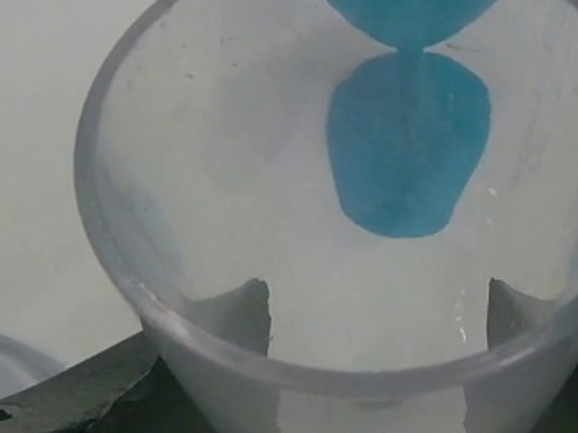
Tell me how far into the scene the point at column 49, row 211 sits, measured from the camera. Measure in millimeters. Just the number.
323
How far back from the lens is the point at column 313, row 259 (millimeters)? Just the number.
143
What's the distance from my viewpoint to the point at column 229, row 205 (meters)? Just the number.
0.116
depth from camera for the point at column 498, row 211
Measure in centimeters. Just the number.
11.8
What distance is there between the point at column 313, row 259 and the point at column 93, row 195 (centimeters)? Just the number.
7.1
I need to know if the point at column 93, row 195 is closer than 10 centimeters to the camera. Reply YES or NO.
YES
